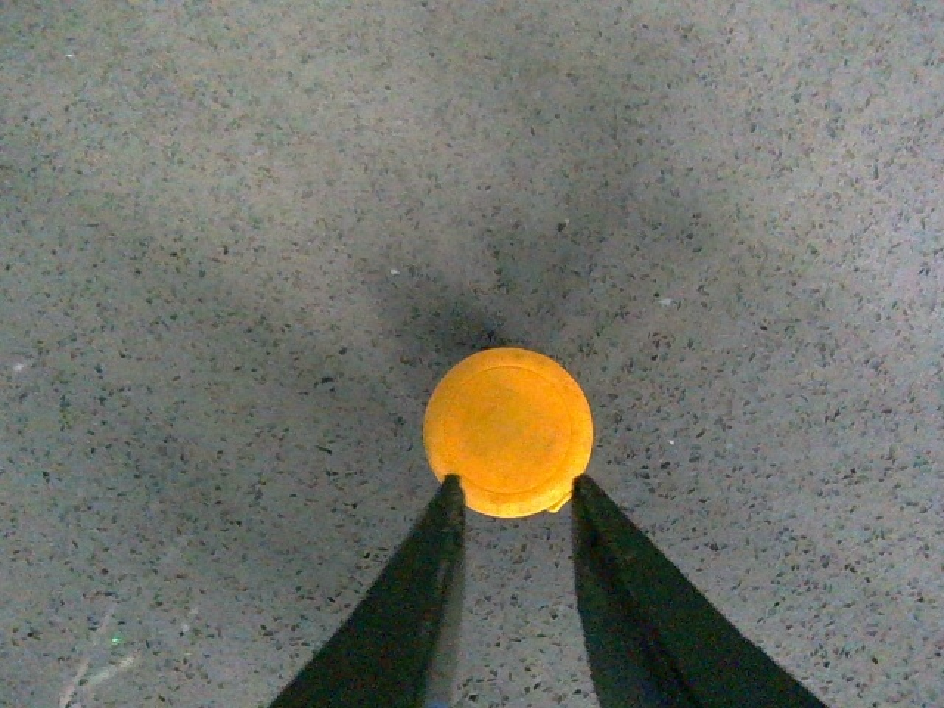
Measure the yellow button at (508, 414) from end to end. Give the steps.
True size ≈ 3.5 cm
Edges: (508, 348), (508, 516)
Size in pixels = 516 - 348 = 168 px
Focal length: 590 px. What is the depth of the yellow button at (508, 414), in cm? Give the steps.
Distance = focal length * true size / size in pixels = 590 * 3.5 / 168 = 12.3 cm
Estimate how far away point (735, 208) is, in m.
0.209
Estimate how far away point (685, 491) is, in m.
0.190
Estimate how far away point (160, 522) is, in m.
0.193
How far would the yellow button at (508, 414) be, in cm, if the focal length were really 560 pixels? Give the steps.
Distance = focal length * true size / size in pixels = 560 * 3.5 / 168 = 11.7 cm
